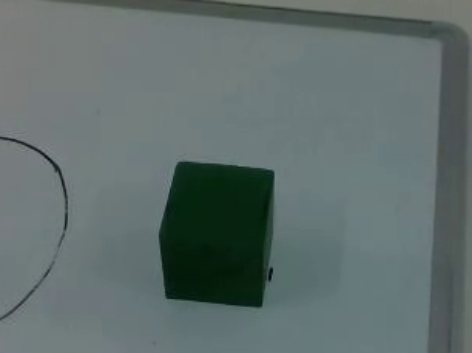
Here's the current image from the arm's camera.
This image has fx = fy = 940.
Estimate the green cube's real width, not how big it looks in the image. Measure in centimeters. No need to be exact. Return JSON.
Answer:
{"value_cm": 5}
